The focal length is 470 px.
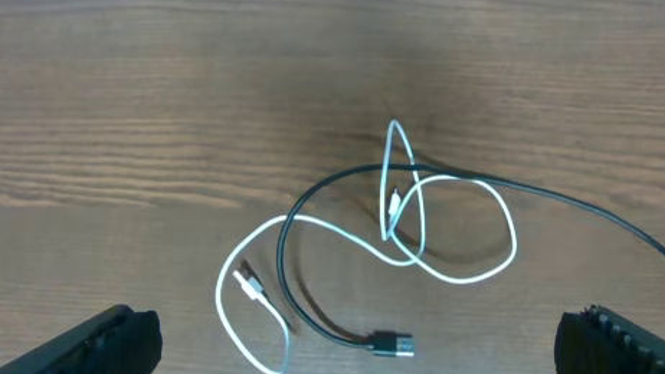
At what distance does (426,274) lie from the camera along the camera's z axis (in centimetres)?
36.5

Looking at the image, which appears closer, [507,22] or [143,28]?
[507,22]

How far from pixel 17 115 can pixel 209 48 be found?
7.24 inches

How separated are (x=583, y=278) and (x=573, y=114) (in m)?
0.14

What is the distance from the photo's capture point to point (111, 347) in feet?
0.27

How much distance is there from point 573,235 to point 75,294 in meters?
0.40

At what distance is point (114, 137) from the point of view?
1.388 feet

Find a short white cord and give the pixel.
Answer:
(516, 233)

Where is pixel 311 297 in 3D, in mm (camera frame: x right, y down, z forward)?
(-16, 85, 370)

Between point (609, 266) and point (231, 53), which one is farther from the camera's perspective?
point (231, 53)

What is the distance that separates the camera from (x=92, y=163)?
41.8cm

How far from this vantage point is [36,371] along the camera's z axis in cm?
7.1

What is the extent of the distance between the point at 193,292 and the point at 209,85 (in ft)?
0.60

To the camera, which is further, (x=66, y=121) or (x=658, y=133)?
(x=66, y=121)

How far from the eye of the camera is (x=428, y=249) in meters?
0.37

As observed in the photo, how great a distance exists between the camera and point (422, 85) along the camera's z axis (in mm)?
410

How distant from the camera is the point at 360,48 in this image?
42.6 centimetres

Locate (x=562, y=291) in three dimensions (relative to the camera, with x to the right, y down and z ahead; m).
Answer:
(0.177, 0.080, 0.352)
